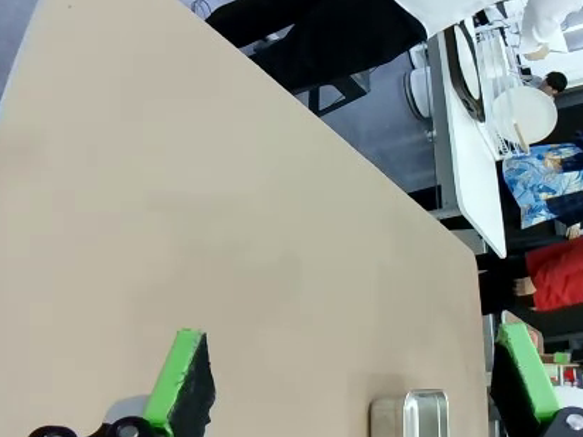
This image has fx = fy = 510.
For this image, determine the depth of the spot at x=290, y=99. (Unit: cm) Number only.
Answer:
62.1
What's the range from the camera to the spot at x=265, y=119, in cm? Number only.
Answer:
56.5
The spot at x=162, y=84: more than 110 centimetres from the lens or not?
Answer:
no
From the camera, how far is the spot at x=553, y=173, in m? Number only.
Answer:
1.939
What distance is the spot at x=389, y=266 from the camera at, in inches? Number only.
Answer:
31.0
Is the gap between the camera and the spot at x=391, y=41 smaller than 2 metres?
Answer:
yes
